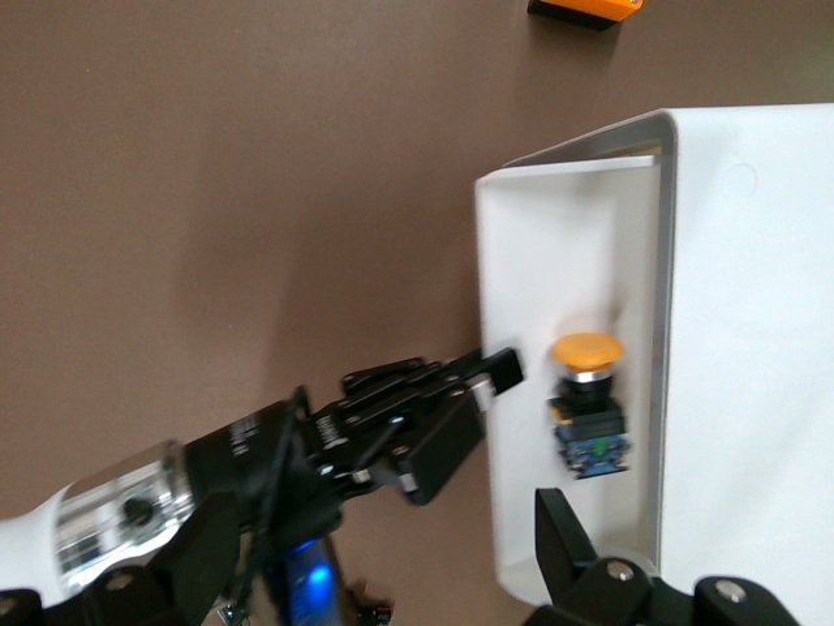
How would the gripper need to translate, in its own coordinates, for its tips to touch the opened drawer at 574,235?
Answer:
97mm right; 90mm up; 124mm forward
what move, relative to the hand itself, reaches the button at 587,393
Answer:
108mm right; 0mm up; 125mm forward
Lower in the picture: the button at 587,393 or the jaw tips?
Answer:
the jaw tips
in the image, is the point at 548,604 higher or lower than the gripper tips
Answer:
lower
